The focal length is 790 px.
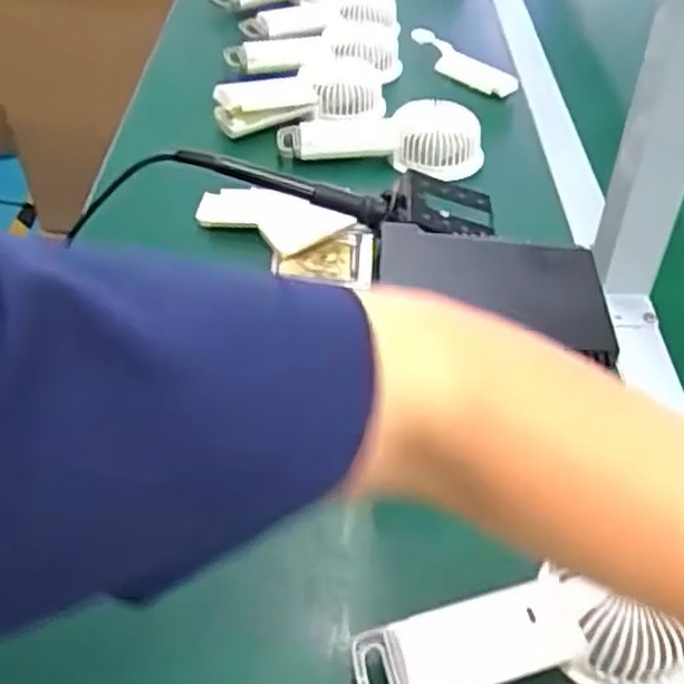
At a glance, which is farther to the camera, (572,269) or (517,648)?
(572,269)

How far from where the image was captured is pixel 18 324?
0.22 m

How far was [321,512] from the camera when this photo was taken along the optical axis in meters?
0.43

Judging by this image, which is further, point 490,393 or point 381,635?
point 381,635

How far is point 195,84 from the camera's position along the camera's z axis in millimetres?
971

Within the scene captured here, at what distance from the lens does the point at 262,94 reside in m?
0.74

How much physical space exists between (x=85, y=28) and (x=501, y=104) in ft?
1.94

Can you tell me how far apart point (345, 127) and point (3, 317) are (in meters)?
0.54

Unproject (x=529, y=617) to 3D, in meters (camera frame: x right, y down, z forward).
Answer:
(0.091, 0.133, 0.382)

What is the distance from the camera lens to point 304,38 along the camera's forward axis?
0.80 meters

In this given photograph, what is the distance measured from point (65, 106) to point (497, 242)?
0.88m

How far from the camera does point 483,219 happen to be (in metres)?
0.56

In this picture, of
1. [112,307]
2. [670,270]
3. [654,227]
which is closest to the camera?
[112,307]

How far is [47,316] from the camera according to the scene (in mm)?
218

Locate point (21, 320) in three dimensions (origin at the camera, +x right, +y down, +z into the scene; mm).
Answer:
(-81, -6, 218)

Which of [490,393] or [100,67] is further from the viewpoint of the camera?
[100,67]

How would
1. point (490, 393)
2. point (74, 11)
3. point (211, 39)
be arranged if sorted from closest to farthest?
point (490, 393) < point (211, 39) < point (74, 11)

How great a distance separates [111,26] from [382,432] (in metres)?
0.94

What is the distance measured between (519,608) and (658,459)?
15.0 cm

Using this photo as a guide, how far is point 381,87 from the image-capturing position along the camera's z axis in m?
0.78

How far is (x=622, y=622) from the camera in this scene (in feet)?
1.21

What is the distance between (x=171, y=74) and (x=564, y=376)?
874 mm

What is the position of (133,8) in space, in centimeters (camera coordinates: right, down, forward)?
(-25.8, -42.1, 102.2)
